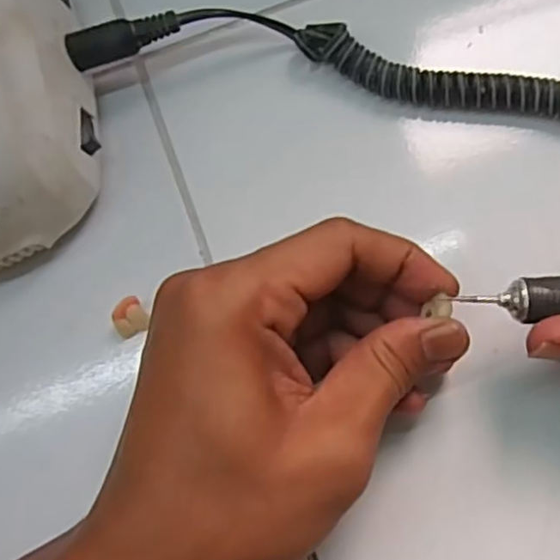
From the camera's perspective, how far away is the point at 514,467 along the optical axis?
0.811ft

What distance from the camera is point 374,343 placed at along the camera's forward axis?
0.223 m

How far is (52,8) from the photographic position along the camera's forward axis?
268 millimetres

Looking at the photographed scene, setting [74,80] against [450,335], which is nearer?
[450,335]

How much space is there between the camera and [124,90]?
298 millimetres

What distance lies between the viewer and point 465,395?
10.00 inches

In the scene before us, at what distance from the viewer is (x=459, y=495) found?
249mm

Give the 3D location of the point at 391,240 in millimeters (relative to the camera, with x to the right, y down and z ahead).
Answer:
(38, -14, 222)

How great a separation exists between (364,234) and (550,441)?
110mm

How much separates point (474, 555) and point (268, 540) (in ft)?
0.304

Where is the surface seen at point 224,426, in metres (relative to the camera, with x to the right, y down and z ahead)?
(-0.015, 0.040, 0.189)

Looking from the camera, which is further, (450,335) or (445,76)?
(445,76)

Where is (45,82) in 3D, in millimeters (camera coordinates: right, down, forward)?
(-87, -75, 248)

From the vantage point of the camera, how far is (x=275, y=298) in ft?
0.657

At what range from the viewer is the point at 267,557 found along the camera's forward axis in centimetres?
19.7

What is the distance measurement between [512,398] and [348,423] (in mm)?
85

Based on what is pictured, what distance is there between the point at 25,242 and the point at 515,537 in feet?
0.709

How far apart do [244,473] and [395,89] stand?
168mm

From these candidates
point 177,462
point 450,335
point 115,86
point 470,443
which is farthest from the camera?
point 115,86

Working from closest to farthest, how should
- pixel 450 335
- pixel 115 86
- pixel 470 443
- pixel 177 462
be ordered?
1. pixel 177 462
2. pixel 450 335
3. pixel 470 443
4. pixel 115 86

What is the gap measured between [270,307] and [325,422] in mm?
38

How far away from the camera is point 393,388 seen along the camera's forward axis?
0.217 m
